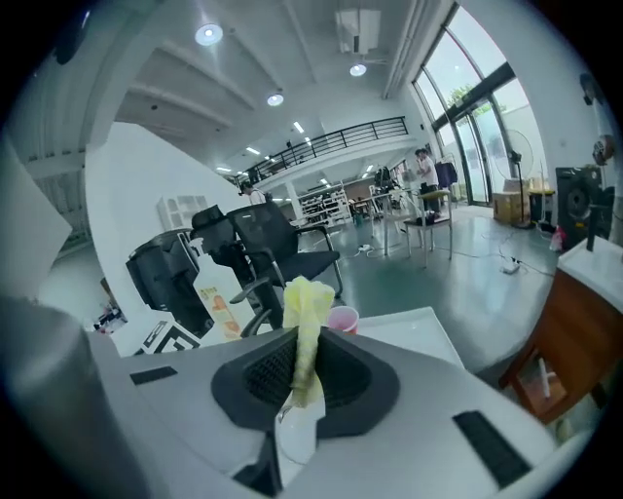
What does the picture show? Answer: A fisheye view from a gripper holding something pale yellow, in a large bright room with office chairs, tables, a railed upper level and tall windows.
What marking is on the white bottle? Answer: It has an orange printed design on its front.
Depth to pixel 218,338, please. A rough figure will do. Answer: ~0.41 m
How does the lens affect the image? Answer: The wide fisheye view curves straight lines and leaves the corners dark.
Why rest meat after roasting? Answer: So it keeps its juices
